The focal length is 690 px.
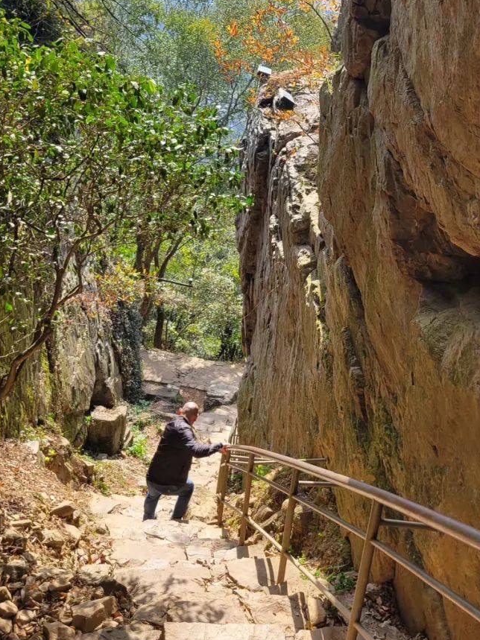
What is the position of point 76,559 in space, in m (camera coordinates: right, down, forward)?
(-1.46, 2.13, 6.60)

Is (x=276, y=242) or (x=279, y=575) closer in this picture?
(x=279, y=575)

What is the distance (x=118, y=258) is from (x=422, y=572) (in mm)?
11561

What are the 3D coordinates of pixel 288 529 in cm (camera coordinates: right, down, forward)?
(34, 144, 500)

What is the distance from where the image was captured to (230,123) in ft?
81.5

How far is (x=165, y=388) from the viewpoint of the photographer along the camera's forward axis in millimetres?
19988

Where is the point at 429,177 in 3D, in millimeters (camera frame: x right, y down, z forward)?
(1174, -880, 4166)

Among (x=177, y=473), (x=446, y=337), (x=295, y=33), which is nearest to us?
(x=446, y=337)

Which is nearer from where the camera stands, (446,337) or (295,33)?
(446,337)

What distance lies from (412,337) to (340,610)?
6.15 feet

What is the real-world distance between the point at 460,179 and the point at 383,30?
2494 mm

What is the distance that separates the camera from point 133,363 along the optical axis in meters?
18.2

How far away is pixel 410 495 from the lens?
492cm

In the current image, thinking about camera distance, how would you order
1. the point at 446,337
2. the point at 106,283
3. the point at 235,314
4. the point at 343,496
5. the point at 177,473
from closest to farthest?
the point at 446,337 < the point at 343,496 < the point at 177,473 < the point at 106,283 < the point at 235,314

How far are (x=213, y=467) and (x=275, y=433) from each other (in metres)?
6.18

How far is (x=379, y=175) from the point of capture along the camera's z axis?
5.25 metres

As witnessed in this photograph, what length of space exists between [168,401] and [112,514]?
33.4 feet

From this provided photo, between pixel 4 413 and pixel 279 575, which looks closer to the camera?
pixel 279 575

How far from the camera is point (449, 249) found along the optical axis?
15.5 ft

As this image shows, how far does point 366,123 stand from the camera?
583 centimetres

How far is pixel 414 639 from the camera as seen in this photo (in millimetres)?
4728

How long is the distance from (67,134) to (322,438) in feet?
12.9

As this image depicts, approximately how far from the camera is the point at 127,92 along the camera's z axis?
6.01 metres
